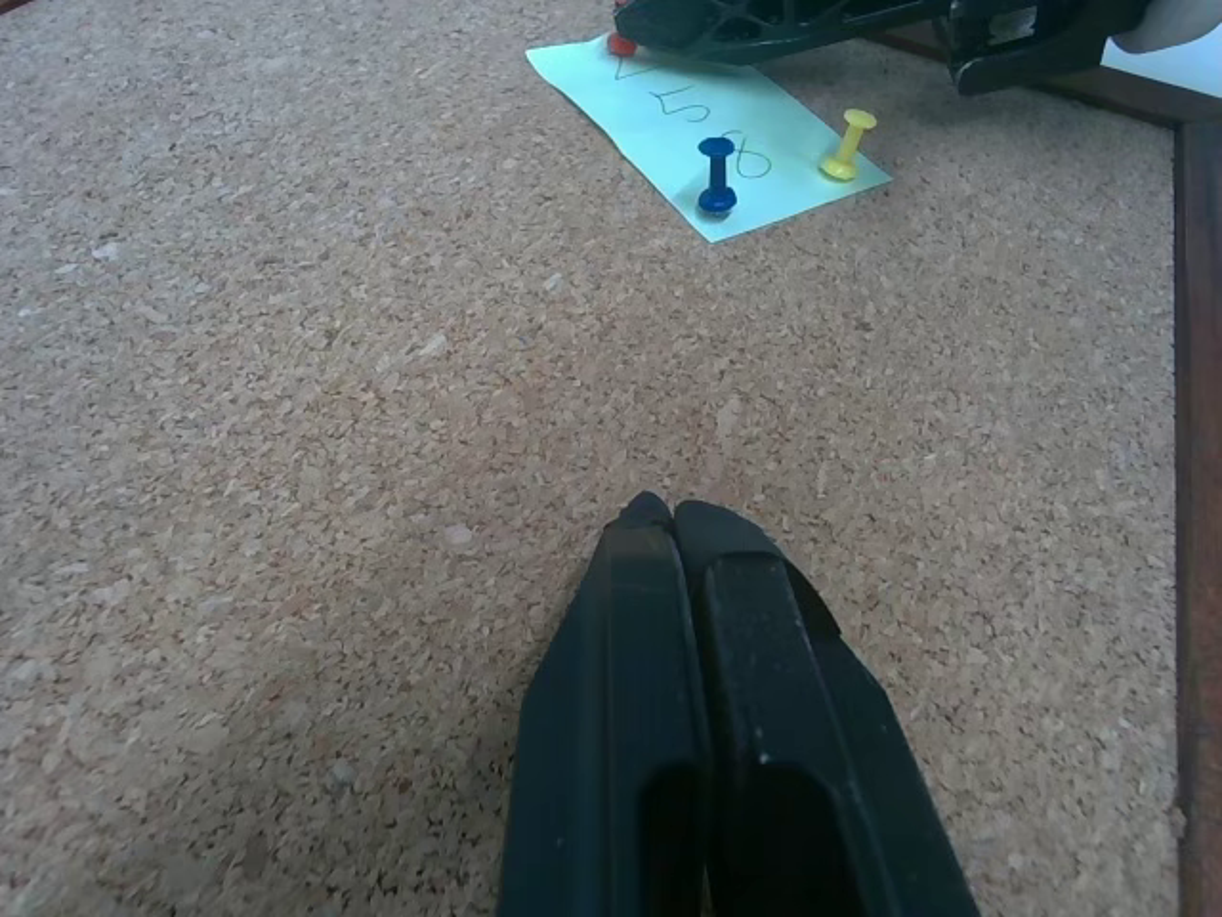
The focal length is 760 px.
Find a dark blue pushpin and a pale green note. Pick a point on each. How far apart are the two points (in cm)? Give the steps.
Dark blue pushpin: pixel (718, 199), depth ~ 14.6 cm
Pale green note: pixel (655, 104), depth ~ 17.1 cm
Gap across the image ~ 3.3 cm
Depth gap = 17.1 - 14.6 = 2.5 cm
Distance = sqrt(gap across the image**2 + depth gap**2) = sqrt(3.3**2 + 2.5**2) = 4.1 cm
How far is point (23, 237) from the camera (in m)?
0.13
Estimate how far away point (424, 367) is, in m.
0.12
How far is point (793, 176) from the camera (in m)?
0.16
